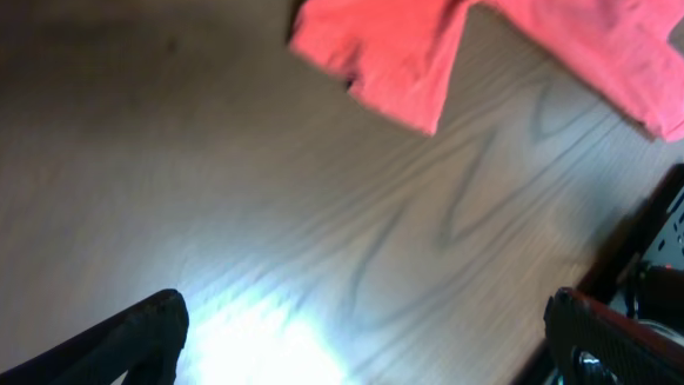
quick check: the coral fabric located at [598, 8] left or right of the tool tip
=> right
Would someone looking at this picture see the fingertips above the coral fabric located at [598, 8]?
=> no
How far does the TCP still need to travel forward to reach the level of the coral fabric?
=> approximately 35.9cm
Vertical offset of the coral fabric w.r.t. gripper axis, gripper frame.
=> up: 5.3cm
